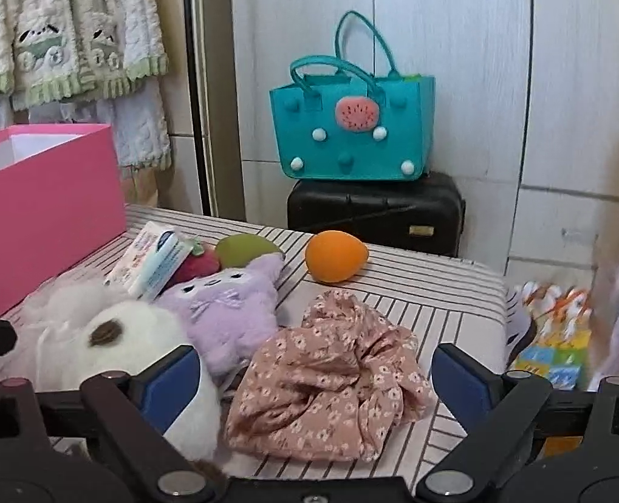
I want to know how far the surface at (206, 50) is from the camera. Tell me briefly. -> The depth of the surface at (206, 50) is 119.6 cm.
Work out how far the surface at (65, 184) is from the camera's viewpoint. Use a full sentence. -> The camera sees the surface at (65, 184) at a depth of 34.7 cm.
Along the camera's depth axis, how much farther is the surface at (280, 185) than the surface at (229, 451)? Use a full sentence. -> Measured from the camera, the surface at (280, 185) sits behind the surface at (229, 451) by 95.7 cm.
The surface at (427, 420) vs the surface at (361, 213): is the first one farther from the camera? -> No
